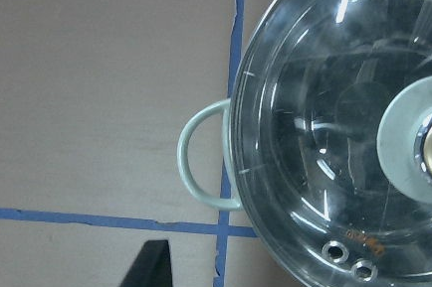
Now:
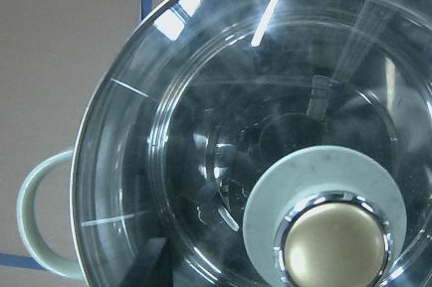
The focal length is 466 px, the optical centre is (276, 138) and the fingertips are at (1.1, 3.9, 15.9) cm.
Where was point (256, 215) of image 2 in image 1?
[388, 133]
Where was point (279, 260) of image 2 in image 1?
[419, 162]
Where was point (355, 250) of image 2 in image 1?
out of view
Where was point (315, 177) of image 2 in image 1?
out of view
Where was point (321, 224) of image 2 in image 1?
out of view
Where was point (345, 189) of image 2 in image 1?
out of view
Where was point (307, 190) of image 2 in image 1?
[429, 108]
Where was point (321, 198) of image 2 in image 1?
out of view
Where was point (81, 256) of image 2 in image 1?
[238, 188]
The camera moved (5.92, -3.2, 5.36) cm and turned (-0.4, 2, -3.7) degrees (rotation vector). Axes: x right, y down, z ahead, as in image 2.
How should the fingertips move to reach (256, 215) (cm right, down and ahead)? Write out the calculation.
In image 1: (388, 133)
Lens distortion: small
With the camera's turn undone = (388, 133) rotated by (0.4, -2, 3.7) degrees = (371, 136)
Disparity in x = 371 - 256 = 115 px
Pixels from centre = 371 - 276 = 95 px
Depth = (focal length · move right - pixels from centre · move ahead) / disparity = (466 · 5.92 - 95 · 5.36) / 115 = (2758.72 - 509.2) / 115 = 2249.52 / 115 = 19.6 cm
Right of the camera = (x - centre x) · depth / focal length = (256 - 276) · 19.6 / 466 = -0.8 cm
Down from the camera = (y - centre y) · depth / focal length = (215 - 138) · 19.6 / 466 = 3.2 cm
Offset = (right, down, depth) - fingertips = (-0.8, 3.2, 19.6) - (1.1, 3.9, 15.9) = (-1.9, -0.7, 3.7) cm
Between the fingers? no
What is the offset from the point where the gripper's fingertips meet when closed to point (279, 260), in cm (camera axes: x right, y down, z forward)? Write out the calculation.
In image 1: (419, 162)
Lens distortion: small
With the camera's turn undone = (419, 162) rotated by (0.4, -2, 3.7) degrees = (400, 167)
Disparity in x = 400 - 279 = 121 px
Pixels from centre = 400 - 276 = 124 px
Depth = (focal length · move right - pixels from centre · move ahead) / disparity = (466 · 5.92 - 124 · 5.36) / 121 = (2758.72 - 664.64) / 121 = 2094.08 / 121 = 17.3 cm
Right of the camera = (x - centre x) · depth / focal length = (279 - 276) · 17.3 / 466 = 0.1 cm
Down from the camera = (y - centre y) · depth / focal length = (260 - 138) · 17.3 / 466 = 4.5 cm
Offset = (right, down, depth) - fingertips = (0.1, 4.5, 17.3) - (1.1, 3.9, 15.9) = (-1.0, 0.6, 1.4) cm
Between the fingers? maybe
